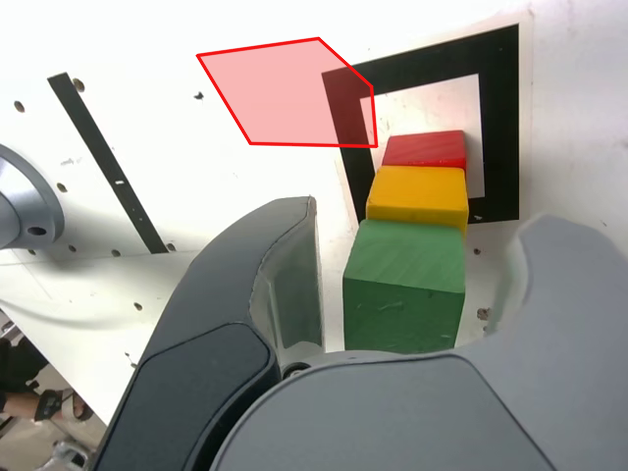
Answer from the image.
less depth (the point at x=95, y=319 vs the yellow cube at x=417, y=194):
the yellow cube at x=417, y=194
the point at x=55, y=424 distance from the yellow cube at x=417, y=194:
3.446 metres
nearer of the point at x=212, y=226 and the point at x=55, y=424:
the point at x=212, y=226
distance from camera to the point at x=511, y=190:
0.220 metres
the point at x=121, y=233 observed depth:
0.330 metres
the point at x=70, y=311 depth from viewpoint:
0.427 metres
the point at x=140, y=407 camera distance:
0.063 metres
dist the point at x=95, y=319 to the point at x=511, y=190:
0.426 metres
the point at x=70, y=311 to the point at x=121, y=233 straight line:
0.169 metres
